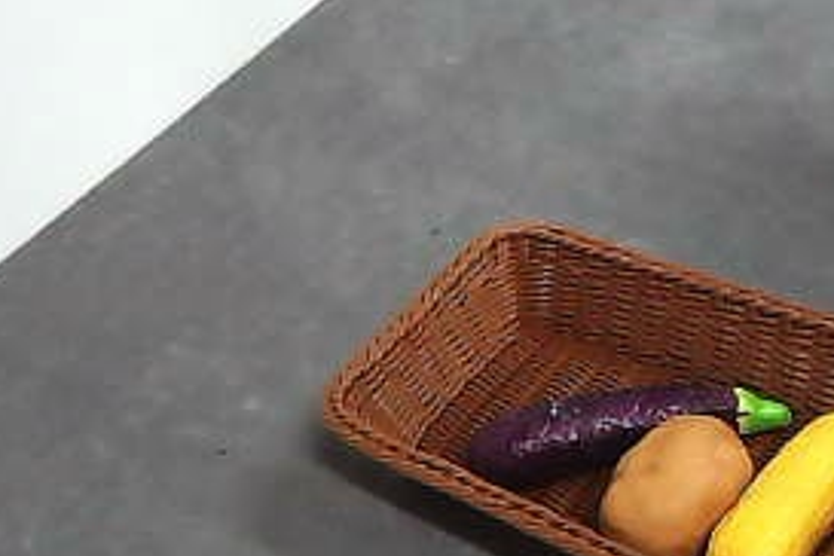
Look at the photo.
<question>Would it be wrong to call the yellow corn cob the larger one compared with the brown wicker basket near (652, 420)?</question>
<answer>yes</answer>
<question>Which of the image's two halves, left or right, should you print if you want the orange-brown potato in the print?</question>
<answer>right</answer>
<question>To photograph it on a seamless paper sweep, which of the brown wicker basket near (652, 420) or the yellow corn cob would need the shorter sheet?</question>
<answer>the yellow corn cob</answer>
